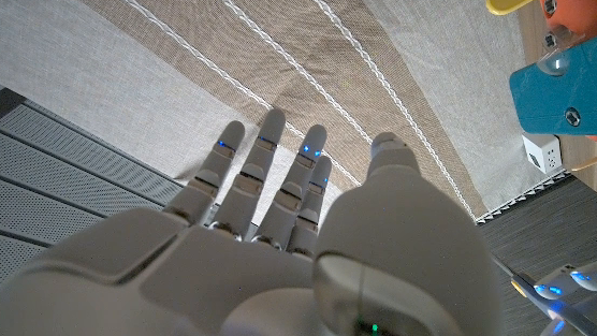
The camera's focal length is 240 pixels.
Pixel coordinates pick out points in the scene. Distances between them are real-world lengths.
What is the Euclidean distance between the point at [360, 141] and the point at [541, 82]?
362 mm or so.
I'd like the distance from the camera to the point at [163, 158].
Its depth is about 620 mm.
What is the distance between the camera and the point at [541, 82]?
335 mm, roughly.
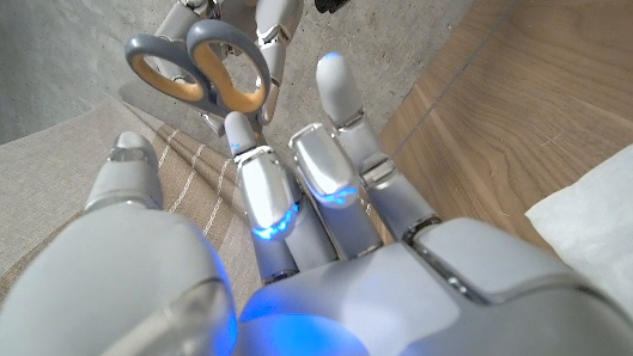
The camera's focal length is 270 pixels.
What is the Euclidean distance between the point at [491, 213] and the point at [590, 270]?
109 mm or so.
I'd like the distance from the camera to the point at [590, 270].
Its depth is about 198 mm.
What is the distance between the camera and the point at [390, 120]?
811 mm, roughly.
